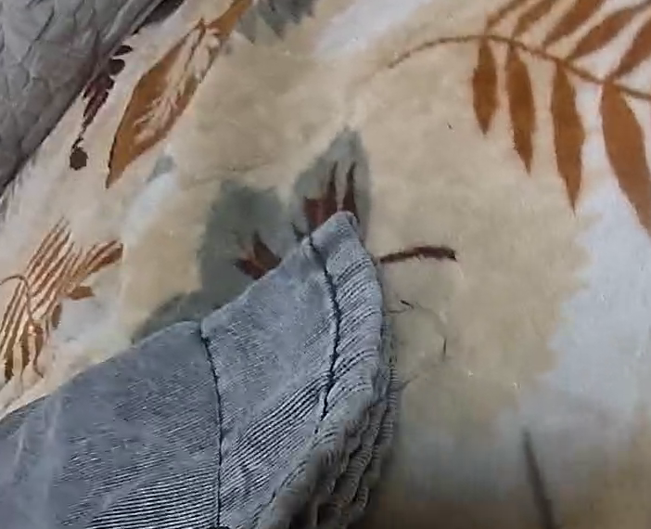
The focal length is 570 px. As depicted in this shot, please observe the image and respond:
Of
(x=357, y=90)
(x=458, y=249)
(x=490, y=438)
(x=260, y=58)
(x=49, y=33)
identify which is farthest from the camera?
(x=49, y=33)

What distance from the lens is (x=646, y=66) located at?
0.543ft

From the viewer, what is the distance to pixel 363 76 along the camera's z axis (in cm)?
25.1

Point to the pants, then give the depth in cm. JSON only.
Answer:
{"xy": [309, 389], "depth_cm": 15.6}

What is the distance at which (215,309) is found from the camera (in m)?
0.215

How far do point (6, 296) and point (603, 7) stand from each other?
429mm

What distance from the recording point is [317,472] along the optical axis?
0.411ft

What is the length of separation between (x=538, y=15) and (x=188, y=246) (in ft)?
0.570

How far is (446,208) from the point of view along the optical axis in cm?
18.6

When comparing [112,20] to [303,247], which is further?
[112,20]

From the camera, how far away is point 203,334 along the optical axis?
0.636ft

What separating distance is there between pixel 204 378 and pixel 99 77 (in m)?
0.411

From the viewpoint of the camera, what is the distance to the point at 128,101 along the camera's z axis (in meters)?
0.423

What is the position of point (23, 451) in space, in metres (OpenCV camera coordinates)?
(-0.141, 0.082, 0.228)

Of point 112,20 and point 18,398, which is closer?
point 18,398

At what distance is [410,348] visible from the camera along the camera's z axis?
165 millimetres

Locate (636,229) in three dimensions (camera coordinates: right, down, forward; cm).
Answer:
(8.8, -1.4, 14.5)

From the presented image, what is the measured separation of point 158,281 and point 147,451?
2.97 inches
